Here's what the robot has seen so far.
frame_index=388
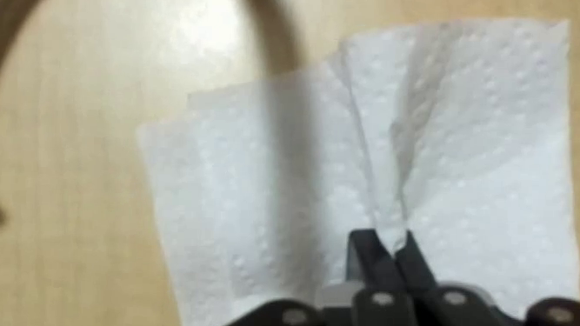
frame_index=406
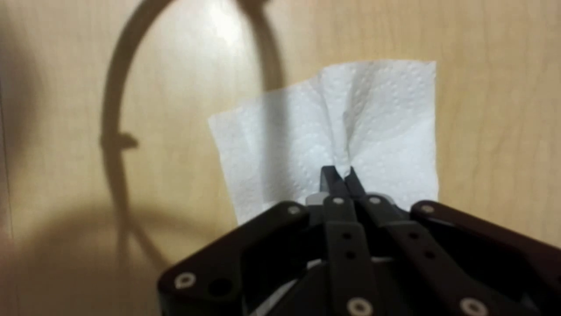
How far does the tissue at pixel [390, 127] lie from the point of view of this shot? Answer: Around 16.5 centimeters.
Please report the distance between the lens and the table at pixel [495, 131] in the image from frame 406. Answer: Around 17.0 centimeters.
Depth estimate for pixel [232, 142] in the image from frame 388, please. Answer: Around 17.4 centimeters.
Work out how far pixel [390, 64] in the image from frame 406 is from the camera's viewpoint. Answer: Around 16.1 centimeters.
